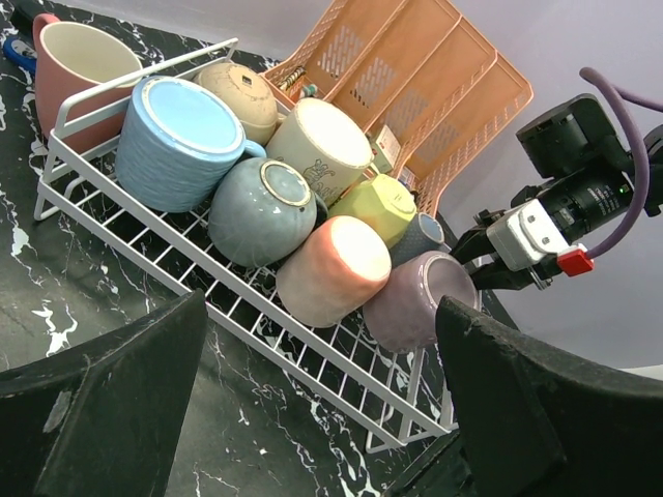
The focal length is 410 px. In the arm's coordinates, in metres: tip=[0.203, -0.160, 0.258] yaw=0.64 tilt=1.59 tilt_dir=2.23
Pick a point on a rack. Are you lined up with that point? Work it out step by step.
Rack: at (378, 385)
Spot straight below the gripper: (128, 454)
Gap right in the image ~ 0.156 m
Gap up in the image ~ 0.056 m
Image right, in the arm's axes = (cos(yaw), sin(yaw)) = (cos(0.64), sin(0.64)) = (0.802, 0.597)
Image up, in the arm's axes = (-sin(yaw), cos(yaw)) = (-0.597, 0.802)
Move = gap right * image right + gap up * image up = 0.156 * (0.802, 0.597) + 0.056 * (-0.597, 0.802) = (0.092, 0.138) m
Target = tip + move = (0.203, -0.160) + (0.092, 0.138) = (0.295, -0.022) m
Distance to move = sqrt(0.092**2 + 0.138**2) = 0.166 m
Lined up (within 0.02 m)? 0.166 >= 0.02, so no
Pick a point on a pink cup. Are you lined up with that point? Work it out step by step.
Pink cup: at (79, 57)
Spot straight below the gripper: (128, 454)
Gap right in the image ~ -0.166 m
Gap up in the image ~ 0.299 m
Image right, in the arm's axes = (cos(yaw), sin(yaw)) = (cos(0.64), sin(0.64)) = (0.802, 0.597)
Image up, in the arm's axes = (-sin(yaw), cos(yaw)) = (-0.597, 0.802)
Move = gap right * image right + gap up * image up = -0.166 * (0.802, 0.597) + 0.299 * (-0.597, 0.802) = (-0.312, 0.141) m
Target = tip + move = (0.203, -0.160) + (-0.312, 0.141) = (-0.109, -0.019) m
Distance to move = sqrt((-0.312)**2 + 0.141**2) = 0.342 m
Lined up (within 0.02 m)? 0.342 >= 0.02, so no
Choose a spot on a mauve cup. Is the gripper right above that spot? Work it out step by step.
Mauve cup: at (399, 316)
Spot straight below the gripper: (128, 454)
Gap right in the image ~ 0.180 m
Gap up in the image ~ 0.126 m
Image right, in the arm's axes = (cos(yaw), sin(yaw)) = (cos(0.64), sin(0.64)) = (0.802, 0.597)
Image up, in the arm's axes = (-sin(yaw), cos(yaw)) = (-0.597, 0.802)
Move = gap right * image right + gap up * image up = 0.180 * (0.802, 0.597) + 0.126 * (-0.597, 0.802) = (0.069, 0.209) m
Target = tip + move = (0.203, -0.160) + (0.069, 0.209) = (0.272, 0.049) m
Distance to move = sqrt(0.069**2 + 0.209**2) = 0.220 m
Lined up (within 0.02 m)? 0.220 >= 0.02, so no
